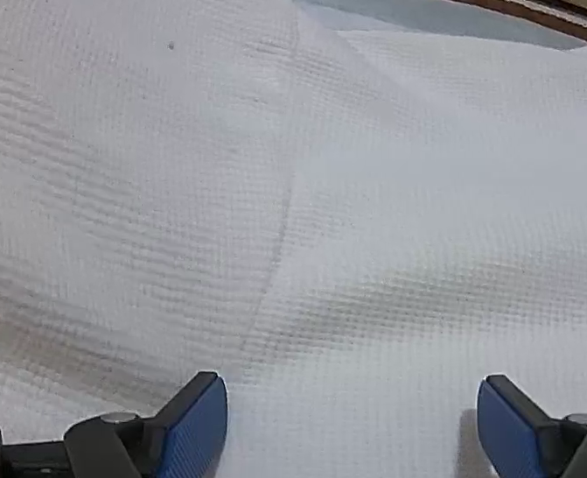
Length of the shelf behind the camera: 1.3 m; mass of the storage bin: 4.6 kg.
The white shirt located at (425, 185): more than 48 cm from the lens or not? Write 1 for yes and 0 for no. 0
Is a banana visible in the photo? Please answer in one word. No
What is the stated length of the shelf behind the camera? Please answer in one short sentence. The stated length of the shelf behind the camera is 1.3 m.
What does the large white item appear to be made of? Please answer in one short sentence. It appears to be made of a textured woven or knitted fabric.
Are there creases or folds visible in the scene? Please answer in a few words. Yes, there are.
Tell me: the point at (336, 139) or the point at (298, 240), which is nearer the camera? the point at (298, 240)
